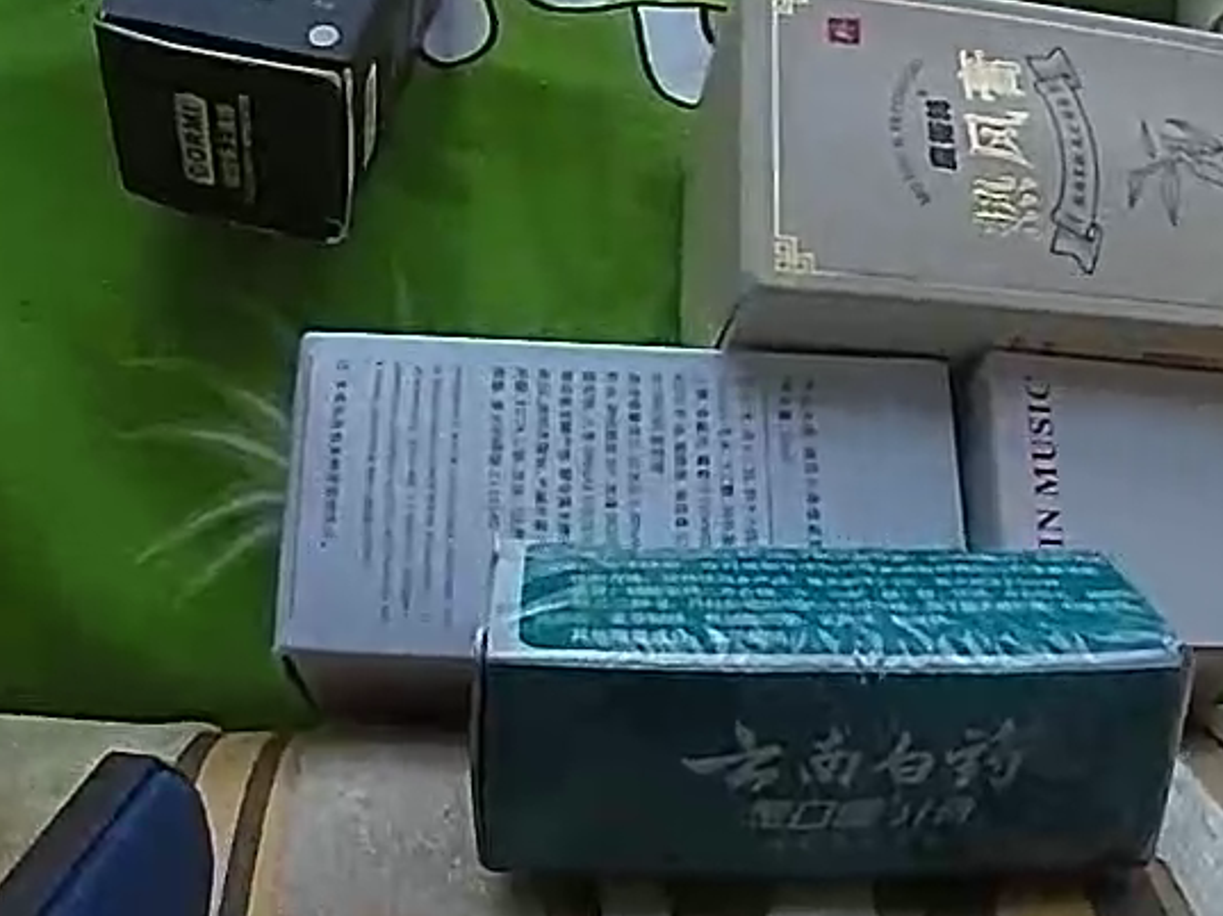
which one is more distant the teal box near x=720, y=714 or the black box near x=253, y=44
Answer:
the black box
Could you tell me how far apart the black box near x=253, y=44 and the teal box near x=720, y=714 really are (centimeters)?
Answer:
11.2 cm
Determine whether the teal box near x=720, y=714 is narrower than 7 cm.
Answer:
yes
